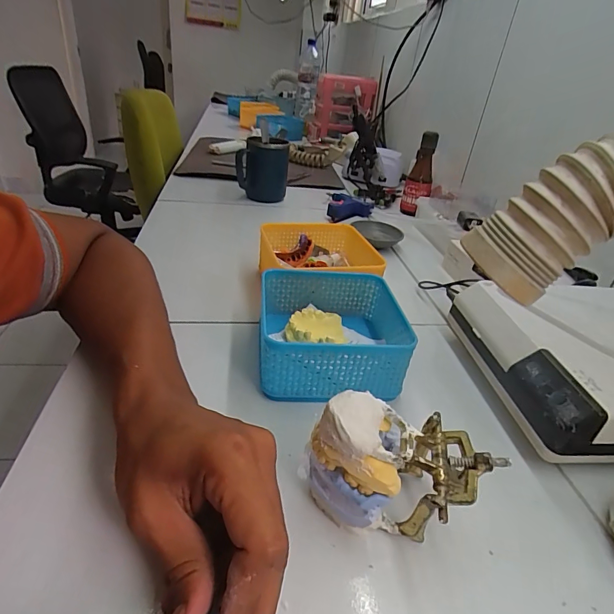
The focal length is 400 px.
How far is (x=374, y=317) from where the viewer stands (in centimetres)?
44.7

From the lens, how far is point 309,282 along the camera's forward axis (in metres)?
0.424

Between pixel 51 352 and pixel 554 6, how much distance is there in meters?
1.529

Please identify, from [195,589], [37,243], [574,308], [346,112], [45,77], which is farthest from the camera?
[45,77]

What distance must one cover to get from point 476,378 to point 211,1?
1.741 meters

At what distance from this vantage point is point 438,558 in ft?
0.820

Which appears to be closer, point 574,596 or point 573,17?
point 574,596

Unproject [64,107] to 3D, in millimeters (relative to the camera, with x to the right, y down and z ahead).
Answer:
(-934, -769, 1535)

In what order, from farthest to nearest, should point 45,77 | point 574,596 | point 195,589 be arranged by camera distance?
point 45,77 → point 574,596 → point 195,589

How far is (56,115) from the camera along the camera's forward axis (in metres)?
1.501

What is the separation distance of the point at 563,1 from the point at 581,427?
709mm

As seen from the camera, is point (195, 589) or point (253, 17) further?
point (253, 17)

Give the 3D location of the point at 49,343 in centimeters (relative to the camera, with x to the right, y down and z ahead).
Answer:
(-83.7, 11.9, 129.6)

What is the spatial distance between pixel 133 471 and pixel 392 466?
0.478ft

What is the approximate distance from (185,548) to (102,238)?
289mm

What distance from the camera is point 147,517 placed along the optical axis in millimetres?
204

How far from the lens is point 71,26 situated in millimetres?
1718

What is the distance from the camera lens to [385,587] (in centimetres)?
23.3

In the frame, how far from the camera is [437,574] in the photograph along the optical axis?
0.243 meters

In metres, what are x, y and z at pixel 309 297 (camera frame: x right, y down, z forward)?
(0.003, -0.010, 0.435)

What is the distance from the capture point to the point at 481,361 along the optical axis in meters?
0.390

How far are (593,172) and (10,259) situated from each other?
15.37 inches

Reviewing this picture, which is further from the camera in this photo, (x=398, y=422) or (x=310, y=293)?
(x=310, y=293)
